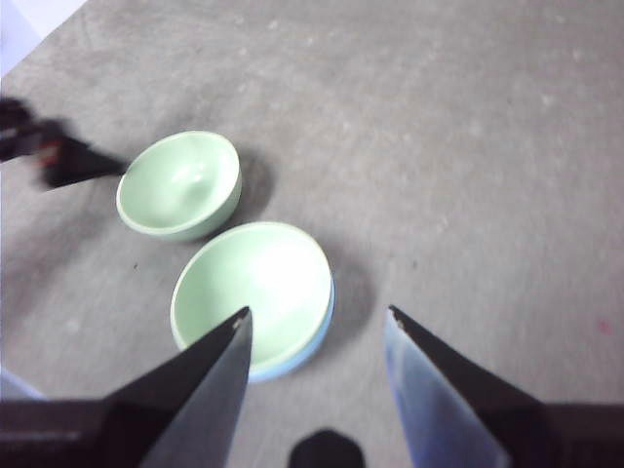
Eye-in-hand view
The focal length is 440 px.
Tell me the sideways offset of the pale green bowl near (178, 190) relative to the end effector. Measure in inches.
left by 6.5 inches
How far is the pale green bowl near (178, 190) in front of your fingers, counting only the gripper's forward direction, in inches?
approx. 15.3 inches
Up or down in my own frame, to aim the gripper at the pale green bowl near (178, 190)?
down
